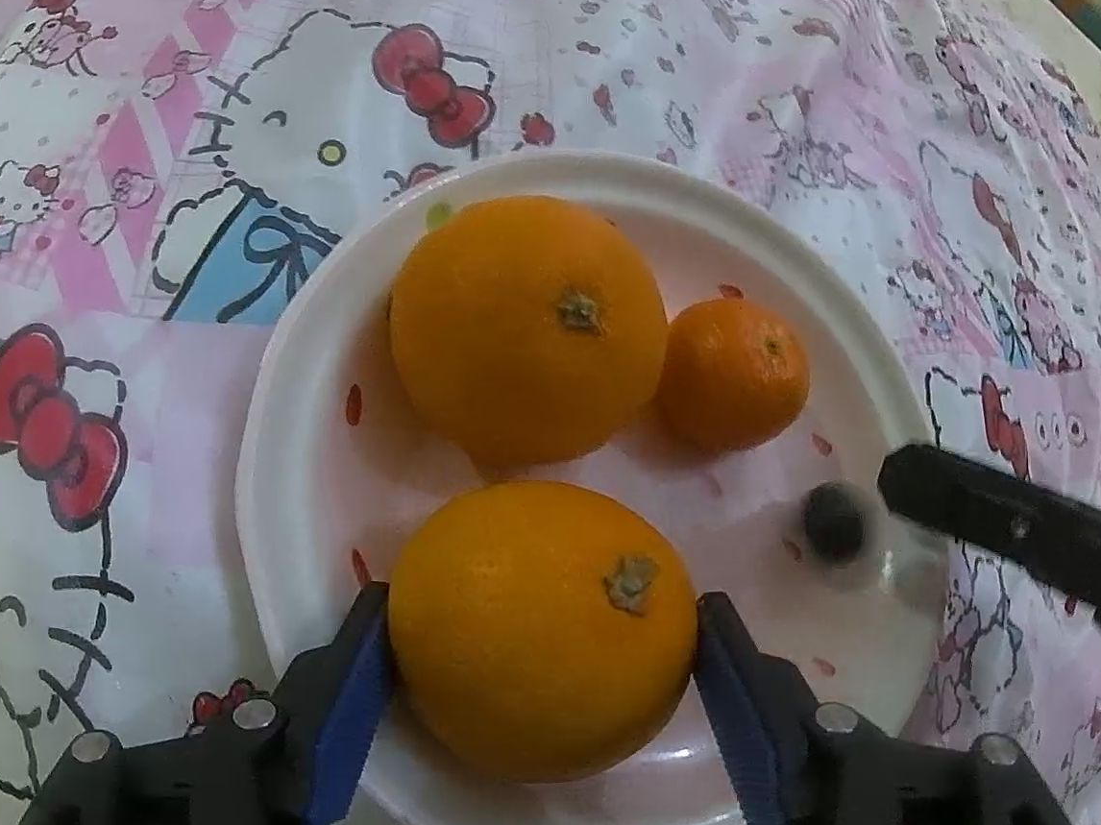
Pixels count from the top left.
Operator: Suppose someone at the camera is told the large orange at column 541, row 628 is leftward of the small mandarin at column 735, row 374. Were they told the truth?
Robot: yes
Operator: Rebuilding this photo as paper cutout layers, should the small mandarin at column 735, row 374 be placed in front of the large orange at column 541, row 628?
Robot: no
Operator: If a photographer sorted just the large orange at column 541, row 628 and the small mandarin at column 735, row 374 into near and far layers, would the large orange at column 541, row 628 go in the foreground or the background?
Robot: the foreground
Operator: The small mandarin at column 735, row 374 should sit in the middle of the final image. Trimming is not allowed, only adding canvas: which side, right or left?
Robot: right
Operator: Which side of the photo, bottom or top, should a crop start from so that the small mandarin at column 735, row 374 disappears before the large orange at column 541, row 628?
Robot: top
